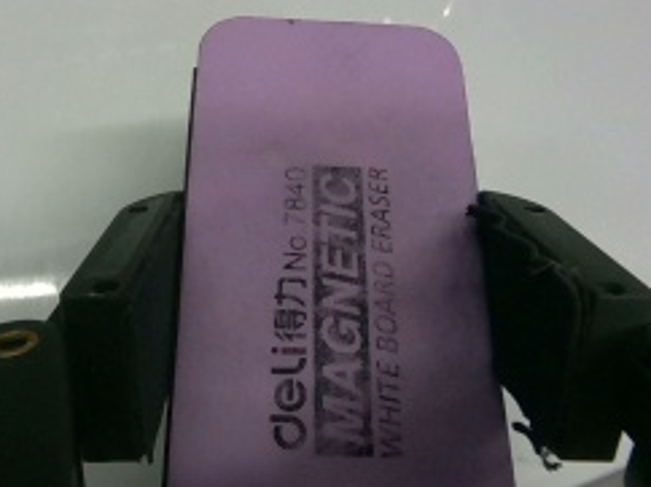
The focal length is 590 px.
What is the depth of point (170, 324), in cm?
8.3
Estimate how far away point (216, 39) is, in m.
0.101
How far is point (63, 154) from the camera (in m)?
0.160
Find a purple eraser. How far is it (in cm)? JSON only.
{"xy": [340, 442], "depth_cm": 7.7}
